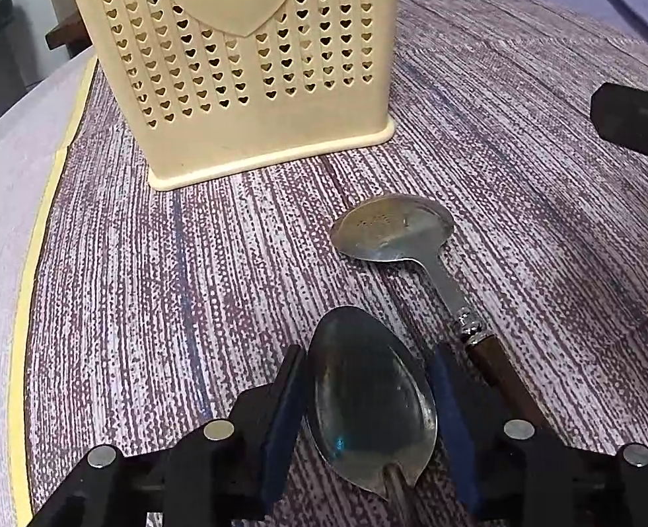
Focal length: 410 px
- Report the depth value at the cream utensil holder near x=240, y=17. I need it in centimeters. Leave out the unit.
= 13.6
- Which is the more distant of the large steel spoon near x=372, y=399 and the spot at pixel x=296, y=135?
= spot at pixel x=296, y=135
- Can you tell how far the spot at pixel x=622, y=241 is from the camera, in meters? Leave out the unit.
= 0.145
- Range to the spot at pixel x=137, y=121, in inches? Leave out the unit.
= 6.5
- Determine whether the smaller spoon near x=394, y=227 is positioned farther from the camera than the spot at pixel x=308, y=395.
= Yes
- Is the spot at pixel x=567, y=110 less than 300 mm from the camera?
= Yes
